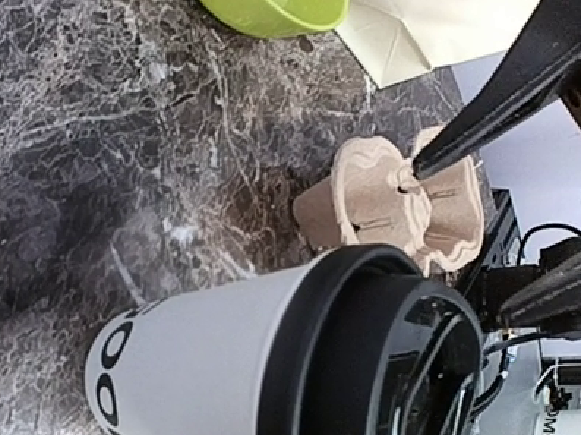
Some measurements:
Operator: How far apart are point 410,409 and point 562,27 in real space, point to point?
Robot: They're about 5 in apart.
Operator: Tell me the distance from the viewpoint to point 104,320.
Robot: 8 in or so.
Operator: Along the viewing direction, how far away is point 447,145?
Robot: 6 in.
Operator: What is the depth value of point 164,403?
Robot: About 5 in.
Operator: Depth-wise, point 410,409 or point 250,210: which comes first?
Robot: It's point 410,409.
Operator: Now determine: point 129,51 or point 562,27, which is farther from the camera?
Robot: My answer is point 129,51.
